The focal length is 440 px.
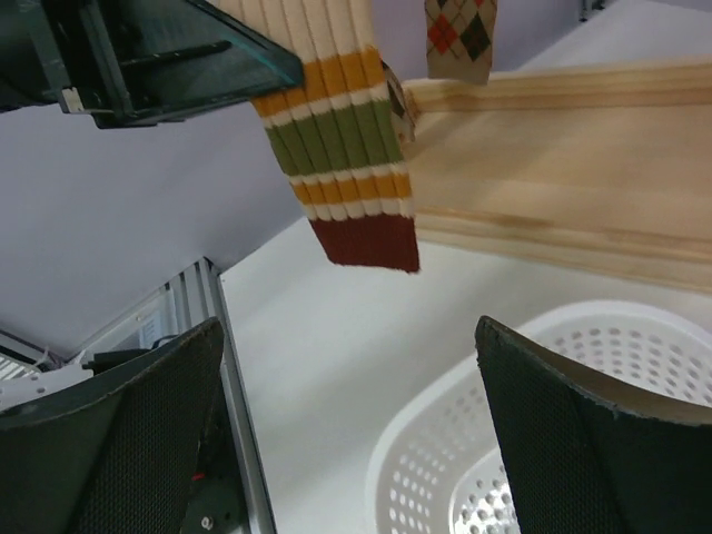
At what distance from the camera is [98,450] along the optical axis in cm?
7.6

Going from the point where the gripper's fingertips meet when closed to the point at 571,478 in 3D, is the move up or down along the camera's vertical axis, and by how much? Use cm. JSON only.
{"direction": "down", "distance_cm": 2.1}

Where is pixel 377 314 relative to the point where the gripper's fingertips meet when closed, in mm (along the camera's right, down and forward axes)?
(28, 30, 327)

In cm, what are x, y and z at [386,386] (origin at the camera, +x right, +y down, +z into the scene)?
(3.1, 11.4, 42.0)

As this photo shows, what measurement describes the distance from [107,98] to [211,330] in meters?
0.131

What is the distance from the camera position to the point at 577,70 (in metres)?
0.481

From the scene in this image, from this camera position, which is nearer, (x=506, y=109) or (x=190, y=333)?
(x=190, y=333)

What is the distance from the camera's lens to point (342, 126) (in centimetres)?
21.7

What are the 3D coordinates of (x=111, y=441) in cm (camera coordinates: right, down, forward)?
(-4.5, 3.2, 8.0)

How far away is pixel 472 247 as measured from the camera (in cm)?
46.2

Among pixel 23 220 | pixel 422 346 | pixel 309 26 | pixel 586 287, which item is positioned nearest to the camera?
pixel 309 26

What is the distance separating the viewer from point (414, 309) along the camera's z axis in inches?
18.00

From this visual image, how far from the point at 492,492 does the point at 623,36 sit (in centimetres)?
57.6

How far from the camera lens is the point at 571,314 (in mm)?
291

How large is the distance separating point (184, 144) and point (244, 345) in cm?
28.2

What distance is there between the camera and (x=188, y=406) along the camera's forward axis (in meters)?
0.117

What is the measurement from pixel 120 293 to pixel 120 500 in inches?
26.70

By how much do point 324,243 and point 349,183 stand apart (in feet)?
0.175

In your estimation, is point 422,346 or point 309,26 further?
point 422,346

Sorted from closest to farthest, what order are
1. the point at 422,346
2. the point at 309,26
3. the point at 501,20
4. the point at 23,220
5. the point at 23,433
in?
1. the point at 23,433
2. the point at 309,26
3. the point at 422,346
4. the point at 23,220
5. the point at 501,20

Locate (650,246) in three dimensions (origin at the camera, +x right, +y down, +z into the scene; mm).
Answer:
(228, -17, 332)

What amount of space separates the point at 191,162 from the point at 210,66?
0.435 m

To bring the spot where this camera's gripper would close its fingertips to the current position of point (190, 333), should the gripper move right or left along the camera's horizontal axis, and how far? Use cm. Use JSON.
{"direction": "left", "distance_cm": 4.6}

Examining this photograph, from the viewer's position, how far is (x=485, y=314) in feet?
1.369

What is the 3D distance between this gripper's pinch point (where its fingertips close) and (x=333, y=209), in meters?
0.121

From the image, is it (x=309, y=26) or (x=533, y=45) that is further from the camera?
(x=533, y=45)

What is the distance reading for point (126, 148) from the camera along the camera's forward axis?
55.7 centimetres
